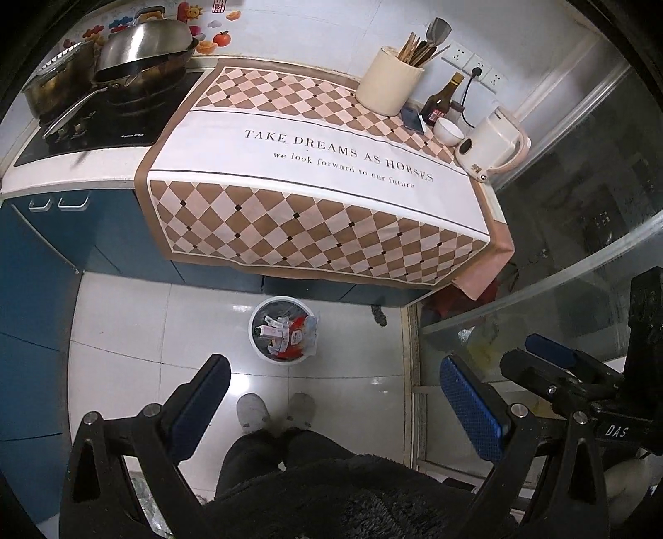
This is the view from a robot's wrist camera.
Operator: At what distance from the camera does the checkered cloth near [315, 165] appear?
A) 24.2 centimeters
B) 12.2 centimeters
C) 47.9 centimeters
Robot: C)
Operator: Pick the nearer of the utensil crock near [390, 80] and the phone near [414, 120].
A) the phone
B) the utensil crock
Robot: B)
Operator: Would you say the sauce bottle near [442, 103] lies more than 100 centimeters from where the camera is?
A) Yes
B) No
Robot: B)
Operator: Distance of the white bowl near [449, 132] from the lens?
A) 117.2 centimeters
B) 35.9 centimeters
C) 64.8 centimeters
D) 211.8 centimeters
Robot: C)
